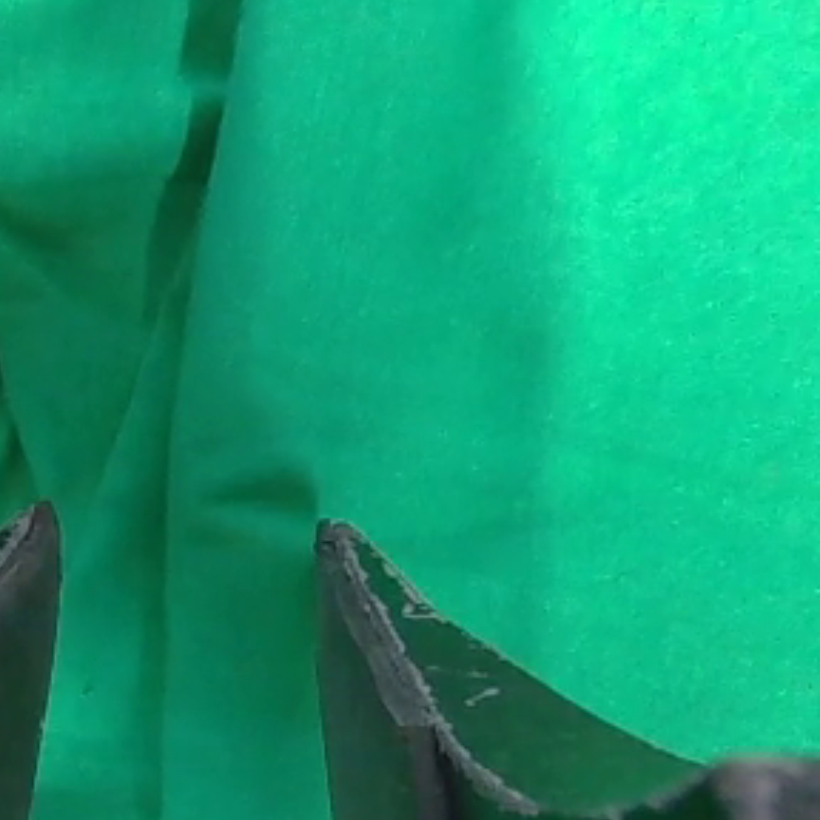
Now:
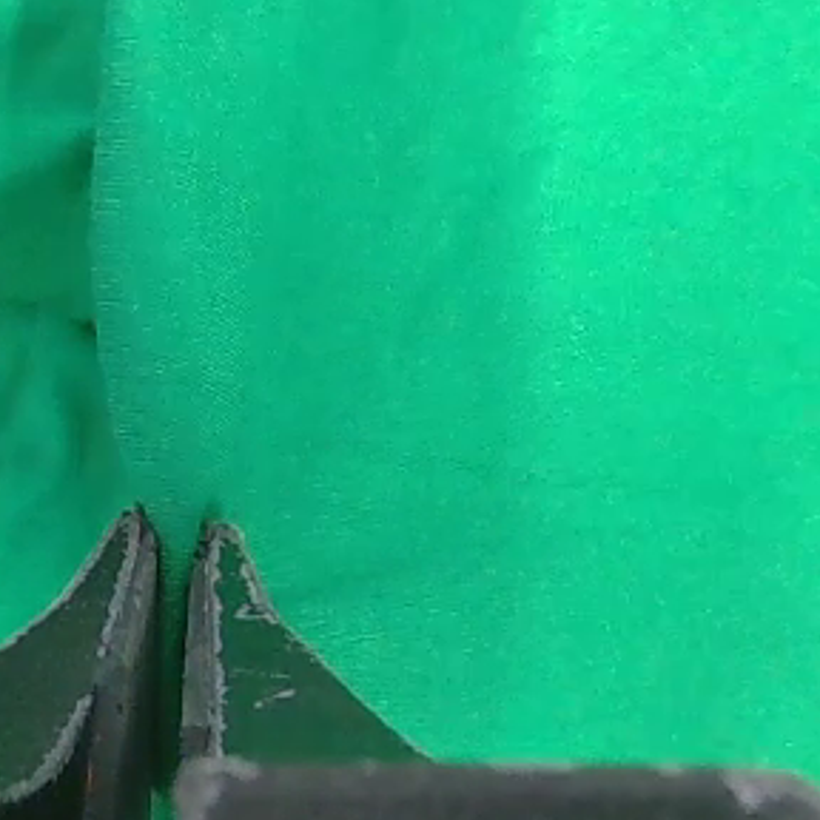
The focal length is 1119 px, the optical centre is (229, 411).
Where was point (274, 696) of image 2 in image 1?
on the gripper
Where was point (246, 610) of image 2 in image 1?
on the gripper
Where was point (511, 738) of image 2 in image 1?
out of view
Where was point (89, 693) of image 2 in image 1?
on the gripper
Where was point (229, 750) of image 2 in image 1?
on the gripper
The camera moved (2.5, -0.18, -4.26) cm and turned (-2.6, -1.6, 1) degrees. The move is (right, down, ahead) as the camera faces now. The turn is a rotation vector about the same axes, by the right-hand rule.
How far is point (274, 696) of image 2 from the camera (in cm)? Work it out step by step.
Same point in image 1: it moves with the camera, so can't triangulate
Depth by eye ≈ 8.7 cm
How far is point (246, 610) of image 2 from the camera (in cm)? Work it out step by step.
Same point in image 1: it moves with the camera, so can't triangulate
Depth by eye ≈ 10.7 cm
